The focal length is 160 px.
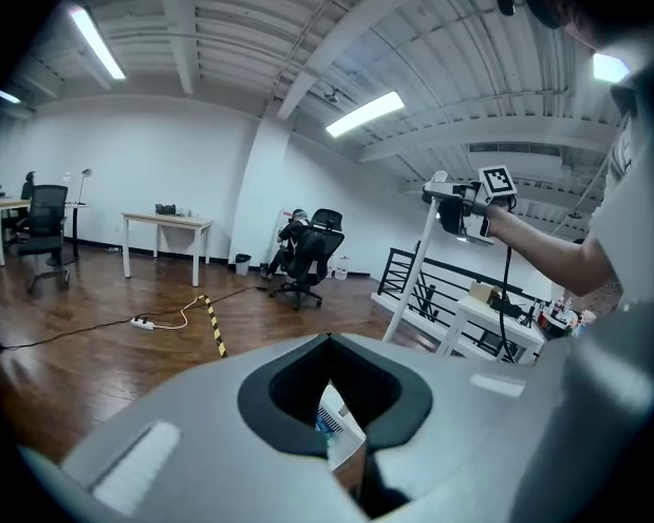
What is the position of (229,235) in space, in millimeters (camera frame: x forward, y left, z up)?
(2437, 1646, 444)

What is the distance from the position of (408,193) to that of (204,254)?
17.577ft

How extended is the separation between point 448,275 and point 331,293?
14.406ft

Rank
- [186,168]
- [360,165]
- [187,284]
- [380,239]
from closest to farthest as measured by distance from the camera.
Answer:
[187,284] < [186,168] < [360,165] < [380,239]

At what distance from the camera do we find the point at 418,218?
5.03m

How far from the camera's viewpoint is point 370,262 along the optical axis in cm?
436.7

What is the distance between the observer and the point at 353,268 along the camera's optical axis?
13.526 ft

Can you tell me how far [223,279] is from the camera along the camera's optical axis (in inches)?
77.91

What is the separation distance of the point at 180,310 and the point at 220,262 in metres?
1.51

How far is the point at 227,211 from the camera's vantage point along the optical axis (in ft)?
7.58

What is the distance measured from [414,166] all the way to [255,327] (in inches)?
170.93

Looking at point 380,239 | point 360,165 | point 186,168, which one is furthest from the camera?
point 380,239

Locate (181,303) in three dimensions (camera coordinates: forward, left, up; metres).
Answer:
(1.198, 1.405, -0.418)

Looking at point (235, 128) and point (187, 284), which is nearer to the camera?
point (187, 284)

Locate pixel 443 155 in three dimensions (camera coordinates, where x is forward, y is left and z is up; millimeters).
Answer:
(2346, -2261, 2035)

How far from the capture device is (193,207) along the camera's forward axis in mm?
1998

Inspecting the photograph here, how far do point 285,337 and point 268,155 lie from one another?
2.58 metres

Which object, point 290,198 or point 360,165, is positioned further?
point 360,165

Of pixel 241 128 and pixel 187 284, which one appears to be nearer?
pixel 187 284

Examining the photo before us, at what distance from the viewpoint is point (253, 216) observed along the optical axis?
7.809 feet

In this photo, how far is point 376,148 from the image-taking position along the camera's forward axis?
271.8 cm

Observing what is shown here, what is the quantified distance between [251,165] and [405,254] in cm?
285.8

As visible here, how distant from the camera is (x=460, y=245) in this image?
183.44 inches
